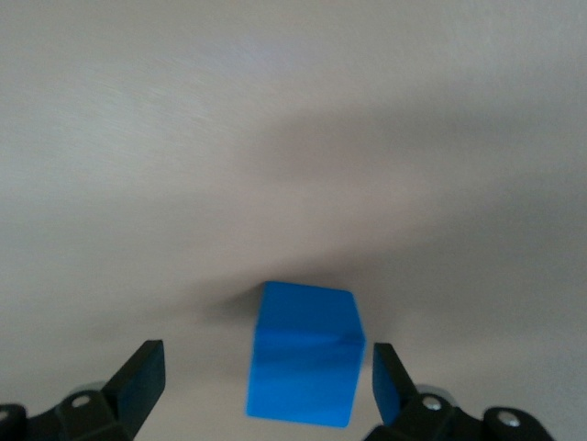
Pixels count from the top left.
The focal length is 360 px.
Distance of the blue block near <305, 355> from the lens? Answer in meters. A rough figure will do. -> About 0.16 m
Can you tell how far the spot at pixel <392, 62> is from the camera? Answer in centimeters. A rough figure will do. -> About 17 cm
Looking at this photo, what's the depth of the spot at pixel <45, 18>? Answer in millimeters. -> About 162 mm
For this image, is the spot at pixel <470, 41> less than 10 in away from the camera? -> Yes
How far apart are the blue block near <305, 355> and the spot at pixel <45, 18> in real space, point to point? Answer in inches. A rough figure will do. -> About 8 in
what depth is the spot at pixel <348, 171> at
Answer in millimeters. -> About 181 mm
